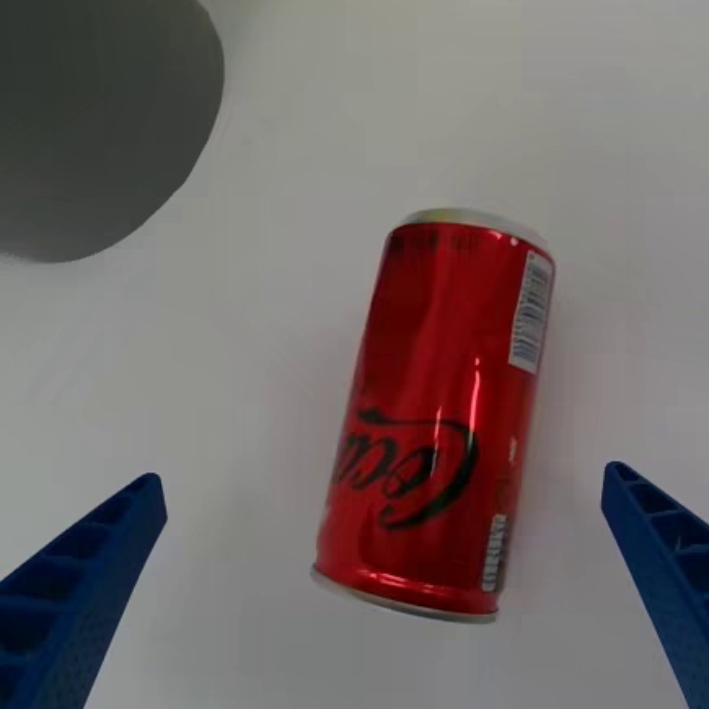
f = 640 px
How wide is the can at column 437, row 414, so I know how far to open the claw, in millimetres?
49 mm.

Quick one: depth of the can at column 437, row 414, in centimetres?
16.1 cm.

